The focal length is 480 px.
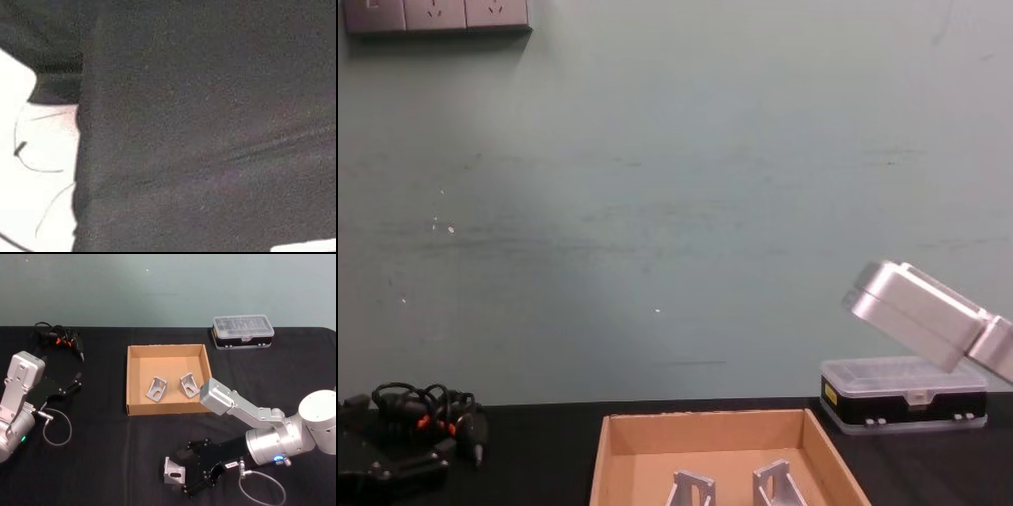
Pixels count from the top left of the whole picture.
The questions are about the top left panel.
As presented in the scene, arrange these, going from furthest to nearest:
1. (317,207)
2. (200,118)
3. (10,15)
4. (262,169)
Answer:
(10,15), (200,118), (262,169), (317,207)

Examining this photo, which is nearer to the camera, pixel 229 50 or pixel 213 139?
pixel 213 139

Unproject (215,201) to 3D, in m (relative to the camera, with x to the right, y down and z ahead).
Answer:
(0.025, 0.040, 0.251)

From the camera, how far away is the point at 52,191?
1.183 m

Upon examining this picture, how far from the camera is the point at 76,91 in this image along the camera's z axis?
4.335 ft

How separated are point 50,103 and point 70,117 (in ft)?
0.281

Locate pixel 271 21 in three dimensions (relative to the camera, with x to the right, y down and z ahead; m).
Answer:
(0.068, -0.068, 0.306)

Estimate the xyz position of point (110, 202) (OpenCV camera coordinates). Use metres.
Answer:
(-0.031, 0.042, 0.271)

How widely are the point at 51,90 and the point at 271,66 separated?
113.3 cm

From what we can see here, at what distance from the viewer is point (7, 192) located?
4.031 ft

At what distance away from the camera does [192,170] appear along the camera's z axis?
0.265 meters

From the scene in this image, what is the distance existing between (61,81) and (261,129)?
1152 millimetres

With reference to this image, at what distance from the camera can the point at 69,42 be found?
1.223 m

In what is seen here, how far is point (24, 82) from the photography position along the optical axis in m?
1.411

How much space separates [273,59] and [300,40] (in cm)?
2.1

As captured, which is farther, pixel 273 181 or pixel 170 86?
pixel 170 86

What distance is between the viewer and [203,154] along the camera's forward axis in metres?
0.268

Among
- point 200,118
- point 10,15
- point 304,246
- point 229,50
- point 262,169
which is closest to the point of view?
point 304,246

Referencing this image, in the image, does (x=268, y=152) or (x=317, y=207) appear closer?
(x=317, y=207)

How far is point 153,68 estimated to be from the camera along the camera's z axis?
31.4 centimetres

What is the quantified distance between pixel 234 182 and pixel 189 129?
4.5 cm

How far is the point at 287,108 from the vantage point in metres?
0.267

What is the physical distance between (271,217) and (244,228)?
0.050 ft
